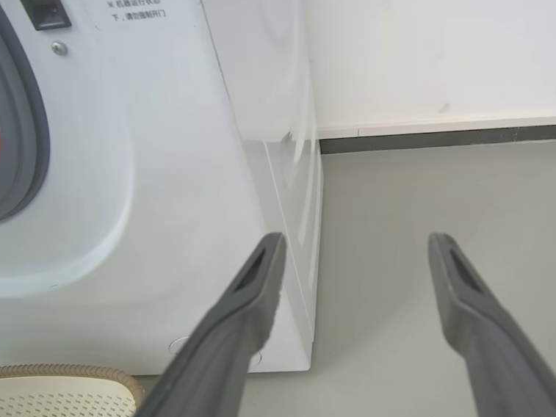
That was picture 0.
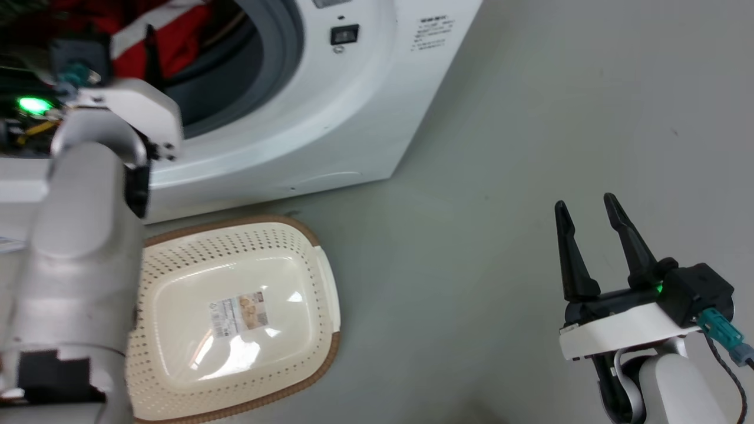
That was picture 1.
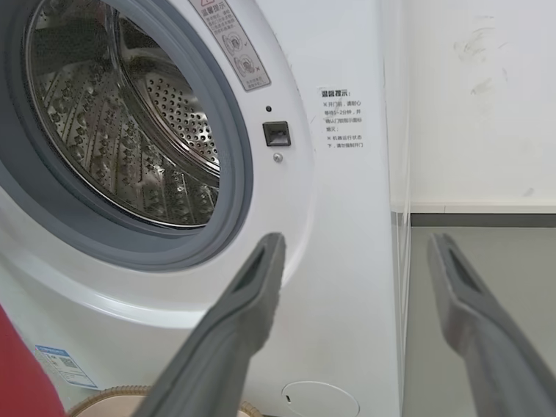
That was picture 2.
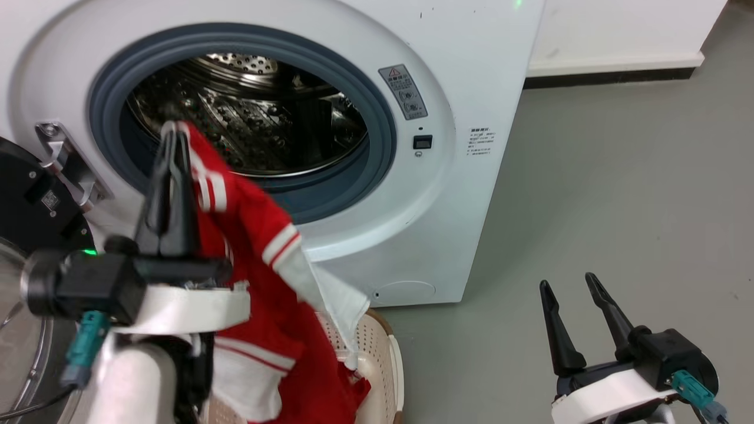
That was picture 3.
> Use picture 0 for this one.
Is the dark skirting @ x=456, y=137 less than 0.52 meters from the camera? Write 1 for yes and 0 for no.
0
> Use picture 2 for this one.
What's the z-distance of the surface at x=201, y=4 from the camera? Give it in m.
Looks like 0.302 meters.
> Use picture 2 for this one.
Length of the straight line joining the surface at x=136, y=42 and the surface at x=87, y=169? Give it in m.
About 0.315 meters apart.
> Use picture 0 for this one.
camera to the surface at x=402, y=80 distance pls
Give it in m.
That's 0.795 meters.
